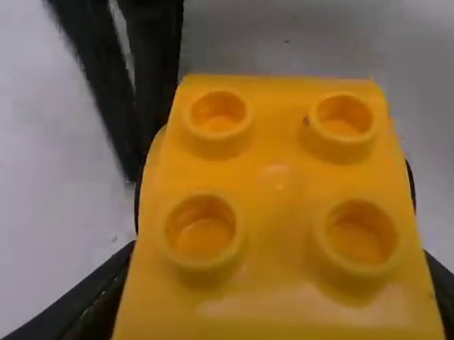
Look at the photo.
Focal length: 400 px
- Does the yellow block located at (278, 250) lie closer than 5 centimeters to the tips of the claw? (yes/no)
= Yes.
